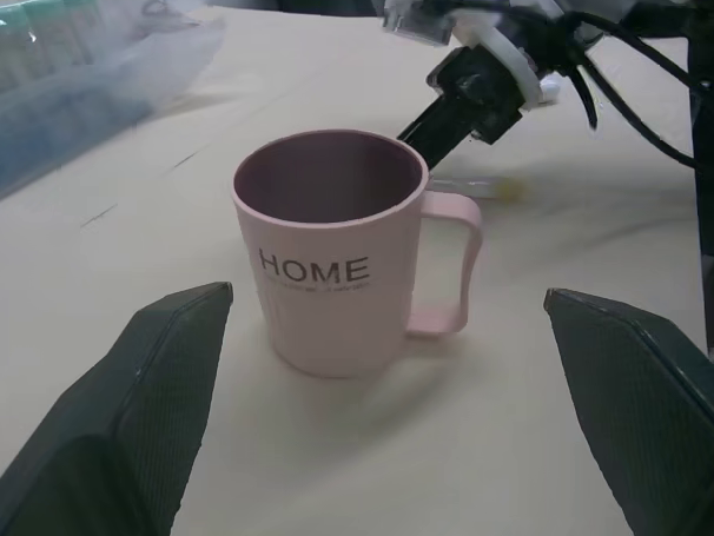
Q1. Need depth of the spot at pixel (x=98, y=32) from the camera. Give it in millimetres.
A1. I'd estimate 411 millimetres.

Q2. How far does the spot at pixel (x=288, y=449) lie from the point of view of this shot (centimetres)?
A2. About 19.5 centimetres.

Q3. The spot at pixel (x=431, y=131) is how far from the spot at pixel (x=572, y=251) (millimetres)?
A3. About 112 millimetres.

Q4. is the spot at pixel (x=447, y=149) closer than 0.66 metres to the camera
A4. Yes.

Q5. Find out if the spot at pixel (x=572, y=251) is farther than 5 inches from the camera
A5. Yes.

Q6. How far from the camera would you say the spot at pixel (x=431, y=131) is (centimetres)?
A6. It's roughly 27.3 centimetres from the lens.

